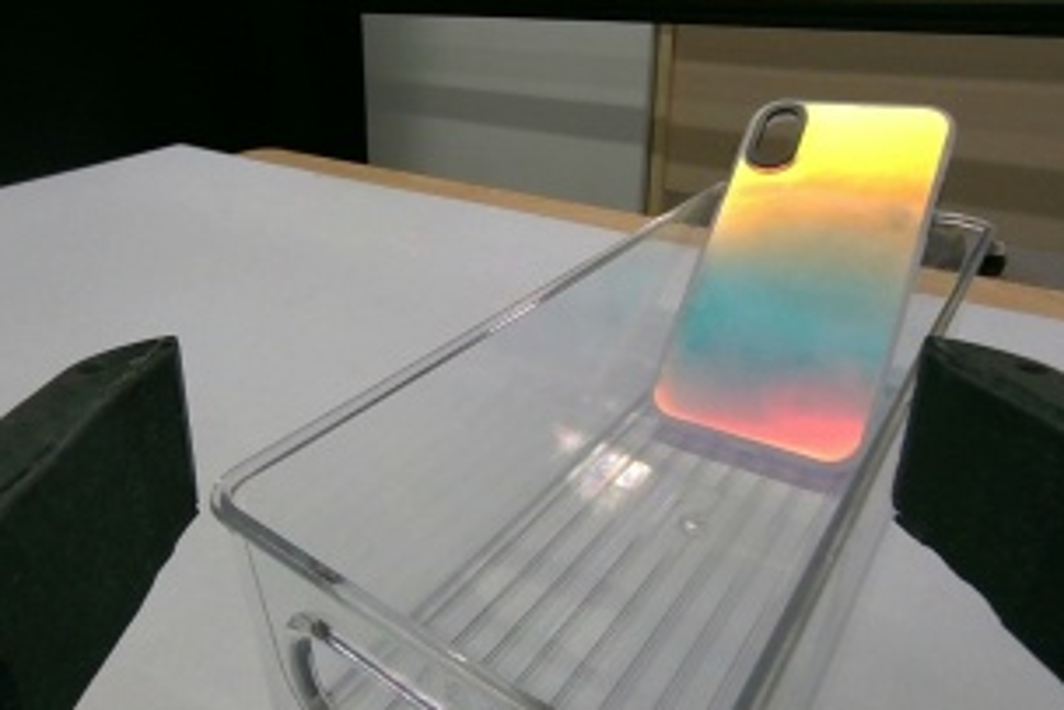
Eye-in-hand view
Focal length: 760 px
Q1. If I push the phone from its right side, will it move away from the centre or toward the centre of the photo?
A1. toward the centre

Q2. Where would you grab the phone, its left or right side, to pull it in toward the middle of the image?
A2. left

